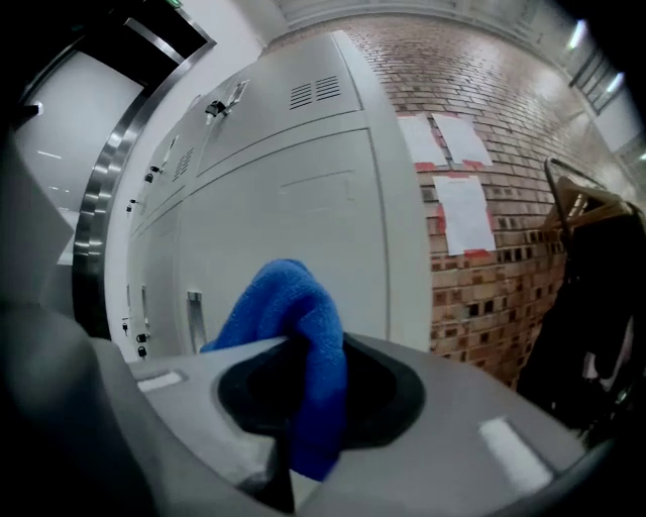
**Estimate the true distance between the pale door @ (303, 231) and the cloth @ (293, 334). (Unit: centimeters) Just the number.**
7.8

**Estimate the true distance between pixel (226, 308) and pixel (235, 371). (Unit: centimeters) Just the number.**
11.9

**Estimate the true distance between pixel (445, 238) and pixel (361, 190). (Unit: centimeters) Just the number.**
50.8

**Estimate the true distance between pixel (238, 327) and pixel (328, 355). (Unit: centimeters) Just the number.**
6.2

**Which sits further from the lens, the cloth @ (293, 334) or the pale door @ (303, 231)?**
pale door

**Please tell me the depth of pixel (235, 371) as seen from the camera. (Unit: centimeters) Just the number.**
4.7

